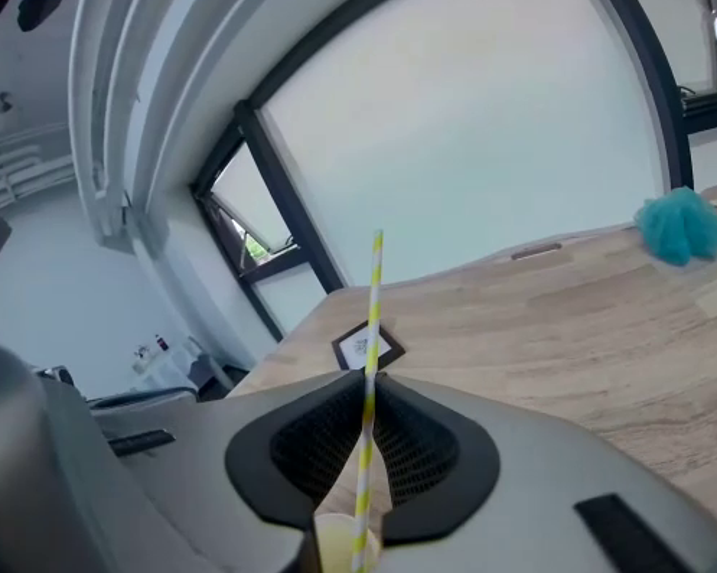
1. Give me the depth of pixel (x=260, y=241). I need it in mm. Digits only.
1627
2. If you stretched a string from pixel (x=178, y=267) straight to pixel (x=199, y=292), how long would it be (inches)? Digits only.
13
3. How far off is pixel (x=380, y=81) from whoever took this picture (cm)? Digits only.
62
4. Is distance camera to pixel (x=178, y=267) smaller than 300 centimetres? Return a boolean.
true
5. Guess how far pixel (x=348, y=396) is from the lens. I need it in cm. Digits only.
9
